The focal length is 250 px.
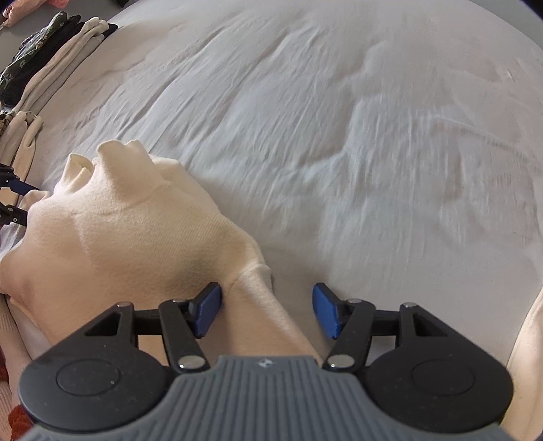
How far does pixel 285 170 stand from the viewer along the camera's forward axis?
0.200 meters

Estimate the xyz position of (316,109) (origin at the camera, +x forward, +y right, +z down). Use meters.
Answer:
(0.220, 0.044, -0.113)

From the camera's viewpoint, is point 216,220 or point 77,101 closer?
point 216,220

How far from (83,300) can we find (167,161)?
0.119 metres

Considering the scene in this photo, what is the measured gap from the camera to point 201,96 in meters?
0.248

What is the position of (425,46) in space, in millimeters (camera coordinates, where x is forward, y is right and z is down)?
(256, 235, -277)

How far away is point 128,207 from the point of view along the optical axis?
0.465ft

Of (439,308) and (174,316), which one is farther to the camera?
(439,308)

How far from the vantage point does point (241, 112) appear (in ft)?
0.753

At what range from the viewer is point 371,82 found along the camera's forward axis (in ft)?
0.752

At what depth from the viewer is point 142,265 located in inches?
5.07

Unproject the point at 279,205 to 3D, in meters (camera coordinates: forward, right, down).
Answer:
(0.189, 0.007, -0.017)

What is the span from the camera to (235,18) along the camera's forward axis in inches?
12.93

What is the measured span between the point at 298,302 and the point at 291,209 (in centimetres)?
6.7

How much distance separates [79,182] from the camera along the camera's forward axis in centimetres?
15.7

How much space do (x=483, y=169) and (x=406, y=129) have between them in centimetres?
9.0

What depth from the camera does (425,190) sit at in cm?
17.9

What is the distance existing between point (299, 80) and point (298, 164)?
0.113 metres

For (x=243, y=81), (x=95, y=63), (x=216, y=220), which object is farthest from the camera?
(x=95, y=63)

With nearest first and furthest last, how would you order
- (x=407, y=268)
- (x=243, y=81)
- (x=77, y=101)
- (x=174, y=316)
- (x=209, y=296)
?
(x=174, y=316) < (x=209, y=296) < (x=407, y=268) < (x=243, y=81) < (x=77, y=101)

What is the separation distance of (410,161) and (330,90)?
0.111m

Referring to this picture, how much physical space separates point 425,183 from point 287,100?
0.151m

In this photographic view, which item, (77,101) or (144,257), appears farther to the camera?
(77,101)
